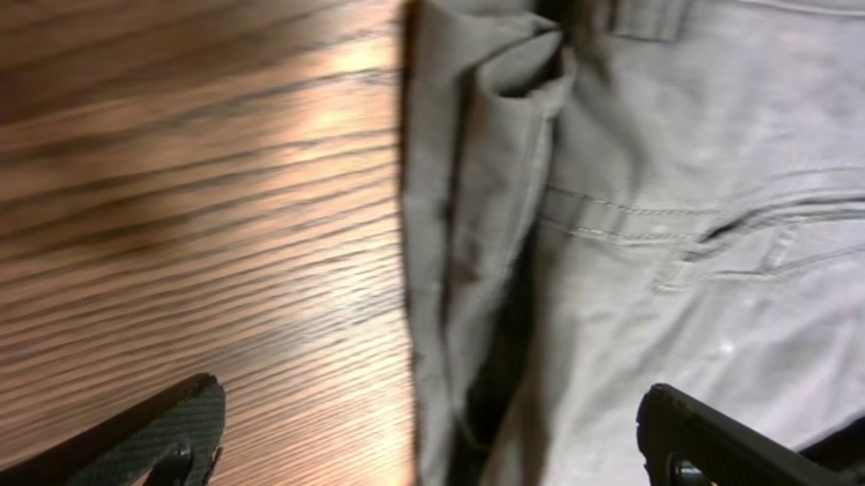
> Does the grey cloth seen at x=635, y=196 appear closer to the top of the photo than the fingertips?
Yes.
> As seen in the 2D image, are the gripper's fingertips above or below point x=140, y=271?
In the 2D image, the gripper's fingertips are below point x=140, y=271.
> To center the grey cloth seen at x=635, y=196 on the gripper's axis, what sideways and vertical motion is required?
Shift 70 mm to the right and 21 mm up.
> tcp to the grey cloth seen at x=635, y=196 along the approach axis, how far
Looks like 71 mm.
